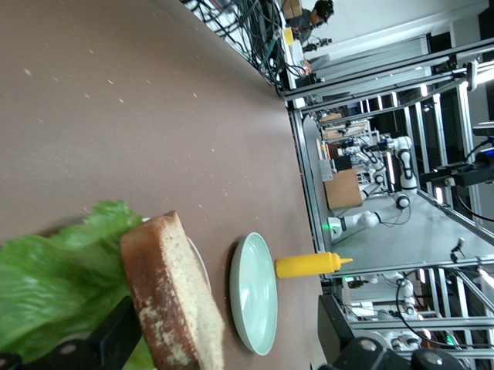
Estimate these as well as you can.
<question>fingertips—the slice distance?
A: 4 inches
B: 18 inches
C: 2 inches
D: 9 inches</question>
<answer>C</answer>
